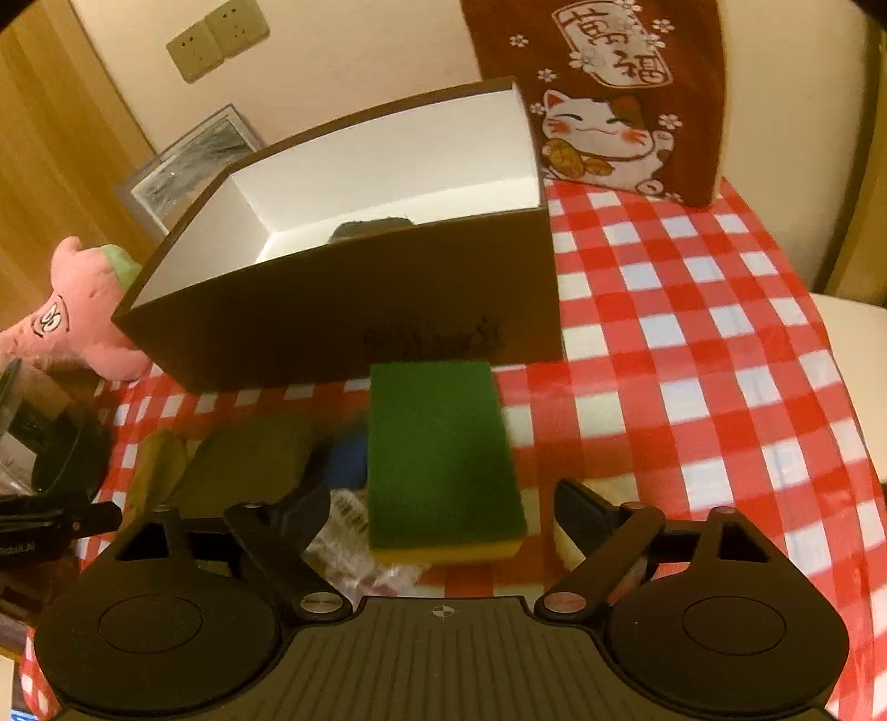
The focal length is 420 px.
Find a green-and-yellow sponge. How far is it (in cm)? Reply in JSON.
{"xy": [443, 465], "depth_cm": 19.3}
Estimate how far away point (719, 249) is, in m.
0.275
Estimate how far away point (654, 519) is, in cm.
8.3
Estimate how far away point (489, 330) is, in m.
0.243
